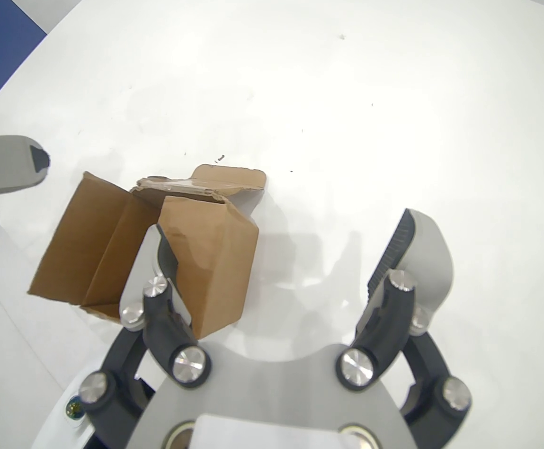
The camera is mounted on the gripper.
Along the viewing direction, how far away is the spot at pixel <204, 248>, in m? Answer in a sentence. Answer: Seen from the camera, the spot at pixel <204, 248> lies at a depth of 0.136 m.
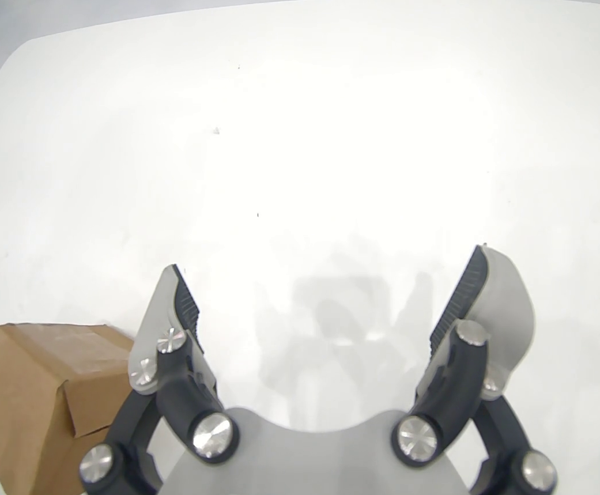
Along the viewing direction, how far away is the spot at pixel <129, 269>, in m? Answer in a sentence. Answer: Seen from the camera, the spot at pixel <129, 269> lies at a depth of 0.250 m.
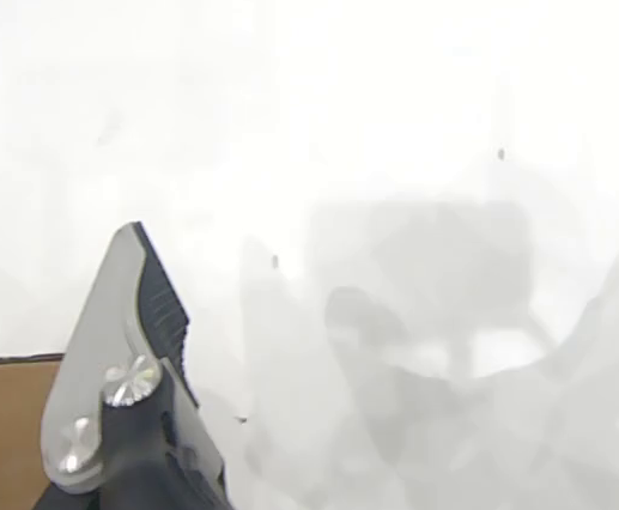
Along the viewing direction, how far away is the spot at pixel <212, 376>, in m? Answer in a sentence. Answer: Seen from the camera, the spot at pixel <212, 376> lies at a depth of 0.185 m.
